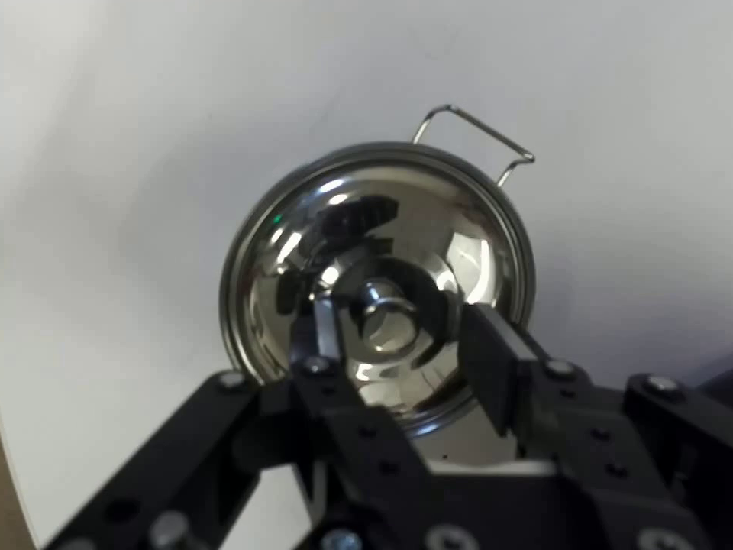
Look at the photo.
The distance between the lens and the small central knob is 0.178 metres.
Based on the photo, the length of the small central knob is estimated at 0.024 metres.
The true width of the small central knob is 0.017 metres.
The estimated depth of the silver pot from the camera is 0.178 metres.
